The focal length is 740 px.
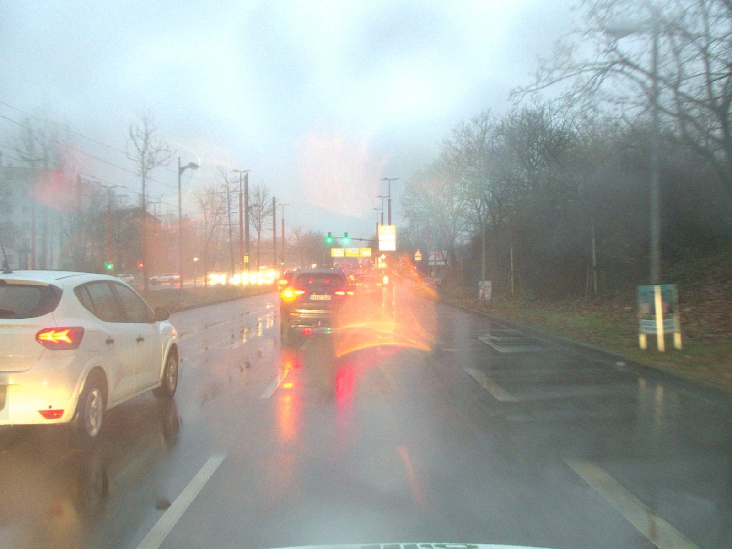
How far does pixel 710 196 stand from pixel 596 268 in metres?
4.71

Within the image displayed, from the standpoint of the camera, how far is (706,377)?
1020cm

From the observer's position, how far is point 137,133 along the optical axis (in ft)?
95.3

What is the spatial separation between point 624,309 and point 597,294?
14.0 feet

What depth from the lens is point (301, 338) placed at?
16.9 m

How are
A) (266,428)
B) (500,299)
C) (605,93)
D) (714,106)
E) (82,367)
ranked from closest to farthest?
1. (82,367)
2. (266,428)
3. (605,93)
4. (714,106)
5. (500,299)

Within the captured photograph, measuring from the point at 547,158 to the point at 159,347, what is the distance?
39442mm

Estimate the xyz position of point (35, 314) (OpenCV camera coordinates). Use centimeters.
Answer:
(-251, 29, 566)

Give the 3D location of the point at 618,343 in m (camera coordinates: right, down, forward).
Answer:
(5.34, 1.39, 15.52)

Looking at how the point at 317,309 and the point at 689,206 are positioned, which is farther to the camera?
the point at 689,206

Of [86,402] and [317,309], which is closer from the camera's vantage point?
[86,402]

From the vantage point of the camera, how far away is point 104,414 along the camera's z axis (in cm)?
644

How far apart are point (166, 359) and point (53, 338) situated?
304 centimetres

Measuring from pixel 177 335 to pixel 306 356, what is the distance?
8609mm

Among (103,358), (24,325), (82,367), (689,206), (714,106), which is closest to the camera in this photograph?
(24,325)

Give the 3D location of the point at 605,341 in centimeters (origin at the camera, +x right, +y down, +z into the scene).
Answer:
(530, 141, 1625)

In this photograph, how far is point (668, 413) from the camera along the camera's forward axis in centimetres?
1369

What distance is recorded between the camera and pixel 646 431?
13700 millimetres

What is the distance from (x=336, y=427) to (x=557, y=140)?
31307 mm

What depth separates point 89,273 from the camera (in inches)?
275

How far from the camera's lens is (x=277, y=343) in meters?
16.7

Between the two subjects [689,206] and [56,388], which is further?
[689,206]

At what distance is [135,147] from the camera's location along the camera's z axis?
2880 centimetres
